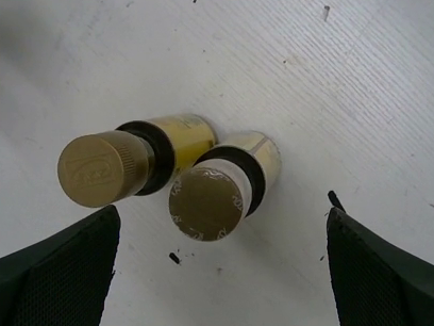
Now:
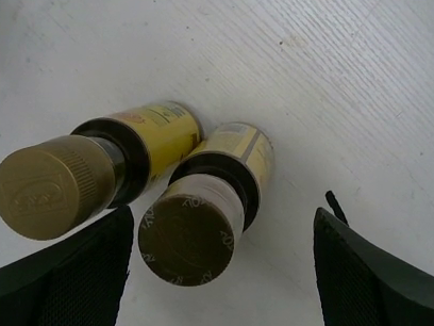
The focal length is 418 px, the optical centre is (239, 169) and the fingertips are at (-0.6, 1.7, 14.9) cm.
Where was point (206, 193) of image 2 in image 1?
[222, 168]
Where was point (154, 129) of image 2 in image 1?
[178, 131]
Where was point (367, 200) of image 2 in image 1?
[365, 198]
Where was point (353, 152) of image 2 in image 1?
[351, 155]
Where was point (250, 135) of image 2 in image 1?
[259, 138]
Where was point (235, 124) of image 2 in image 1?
[246, 131]
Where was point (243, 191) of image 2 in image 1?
[252, 178]
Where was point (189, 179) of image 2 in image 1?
[209, 161]
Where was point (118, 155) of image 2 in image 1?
[150, 149]
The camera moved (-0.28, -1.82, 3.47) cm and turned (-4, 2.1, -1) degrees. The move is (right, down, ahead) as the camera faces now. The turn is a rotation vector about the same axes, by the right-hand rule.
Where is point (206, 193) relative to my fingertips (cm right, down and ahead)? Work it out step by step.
In image 1: (222, 168)
Lens distortion: small
With the camera's turn undone = (222, 168) rotated by (4, -2.1, 1) degrees = (207, 138)
Shift in y = 138 - 193 = -55 px
Pixels from centre = 138 - 169 = -31 px
Depth = (focal length * move down - pixels from centre * move ahead) / shift = (418 * (-1.82) - (-31) * 3.47) / (-55) = (-760.76 - (-107.57)) / (-55) = -653.19 / (-55) = 11.9 cm
Right of the camera = (x - centre x) * depth / focal length = (206 - 239) * 11.9 / 418 = -0.9 cm
Down from the camera = (y - centre y) * depth / focal length = (193 - 169) * 11.9 / 418 = 0.7 cm
Offset = (right, down, depth) - fingertips = (-0.9, 0.7, 11.9) - (-0.6, 1.7, 14.9) = (-0.3, -1.0, -3.0) cm
If I closed now, would that point be between the fingertips? no
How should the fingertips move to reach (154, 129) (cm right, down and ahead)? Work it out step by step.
In image 1: (178, 131)
Lens distortion: small
With the camera's turn undone = (178, 131) rotated by (4, -2.1, 1) degrees = (163, 100)
Shift in y = 100 - 129 = -29 px
Pixels from centre = 100 - 169 = -69 px
Depth = (focal length * move down - pixels from centre * move ahead) / shift = (418 * (-1.82) - (-69) * 3.47) / (-29) = (-760.76 - (-239.43)) / (-29) = -521.33 / (-29) = 18.0 cm
Right of the camera = (x - centre x) * depth / focal length = (154 - 239) * 18.0 / 418 = -3.7 cm
Down from the camera = (y - centre y) * depth / focal length = (129 - 169) * 18.0 / 418 = -1.7 cm
Offset = (right, down, depth) - fingertips = (-3.7, -1.7, 18.0) - (-0.6, 1.7, 14.9) = (-3.1, -3.4, 3.1) cm
If I closed now, would that point be between the fingertips? no
